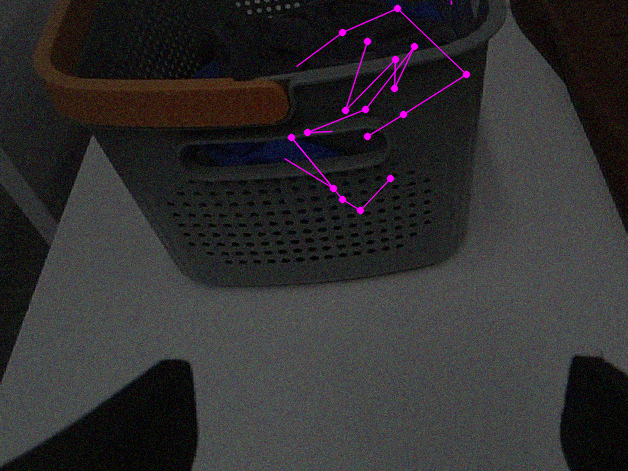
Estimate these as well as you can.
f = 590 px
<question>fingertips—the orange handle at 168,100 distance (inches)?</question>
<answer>9.2</answer>
